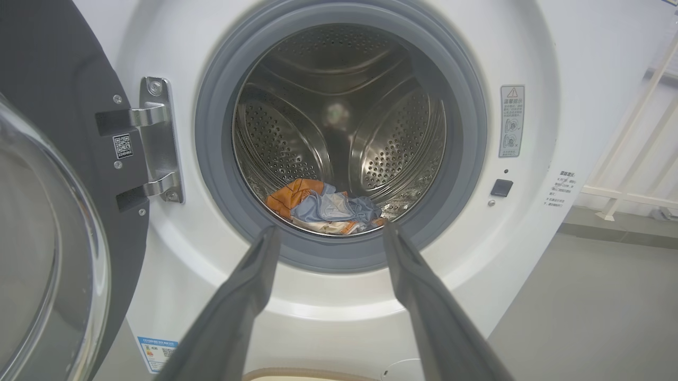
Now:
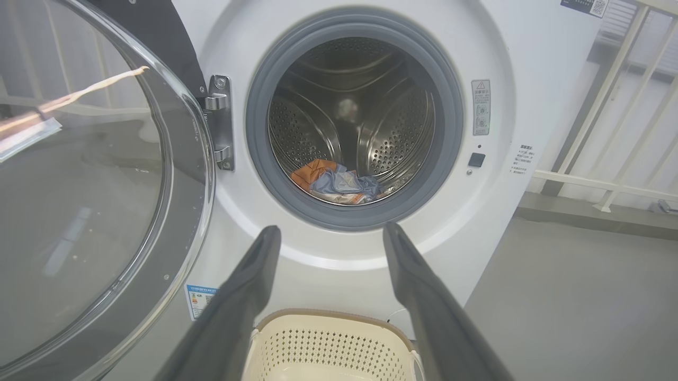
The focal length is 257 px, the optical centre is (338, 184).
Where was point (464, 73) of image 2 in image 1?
[491, 76]
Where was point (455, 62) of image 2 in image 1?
[481, 61]
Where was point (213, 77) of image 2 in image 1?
[144, 80]
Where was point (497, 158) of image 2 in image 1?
[528, 186]
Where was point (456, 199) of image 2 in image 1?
[473, 235]
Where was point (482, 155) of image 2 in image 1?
[509, 183]
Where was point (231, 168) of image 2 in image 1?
[179, 199]
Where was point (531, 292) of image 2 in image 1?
[540, 316]
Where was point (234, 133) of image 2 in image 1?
[179, 154]
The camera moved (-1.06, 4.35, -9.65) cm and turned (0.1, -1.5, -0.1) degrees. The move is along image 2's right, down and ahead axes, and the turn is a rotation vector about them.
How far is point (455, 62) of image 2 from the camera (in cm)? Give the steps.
Same point in image 1: (481, 61)
Lens distortion: small
Corrected for the turn = (481, 61) rotated by (-0.1, 1.5, 0.1) degrees = (490, 60)
Parallax in x = 490 - 455 = 35 px
Pixels from centre = 490 - 338 = 152 px
Depth = (focal length * move right - pixels from centre * move ahead) / parallax = (257 * (-1.06) - 152 * (-9.65)) / 35 = (-272.42 - (-1466.8)) / 35 = 1194.38 / 35 = 34.1 cm
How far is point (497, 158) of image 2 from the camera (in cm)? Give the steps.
Same point in image 1: (528, 186)
Lens distortion: small
Corrected for the turn = (528, 186) rotated by (-0.1, 1.5, 0.1) degrees = (539, 187)
Parallax in x = 539 - 497 = 42 px
Pixels from centre = 539 - 338 = 201 px
Depth = (focal length * move right - pixels from centre * move ahead) / parallax = (257 * (-1.06) - 201 * (-9.65)) / 42 = (-272.42 - (-1939.65)) / 42 = 1667.23 / 42 = 39.7 cm
